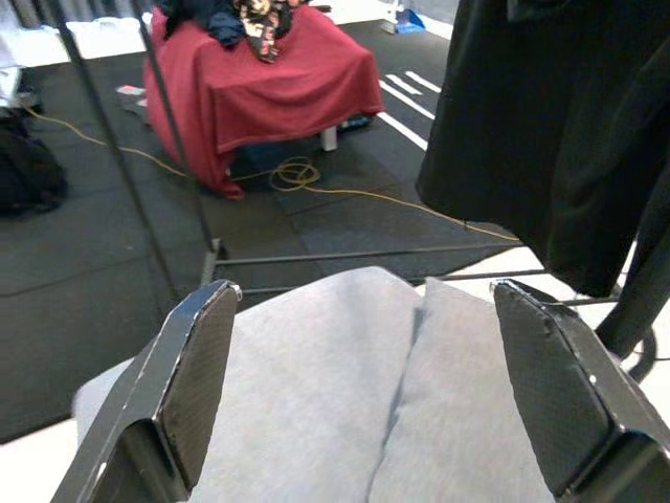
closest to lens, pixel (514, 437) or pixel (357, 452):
Pixel (514, 437)
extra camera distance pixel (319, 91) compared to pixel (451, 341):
0.74 metres
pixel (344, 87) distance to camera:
1.26 metres
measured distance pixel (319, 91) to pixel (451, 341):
0.96 metres
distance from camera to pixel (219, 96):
1.22 metres
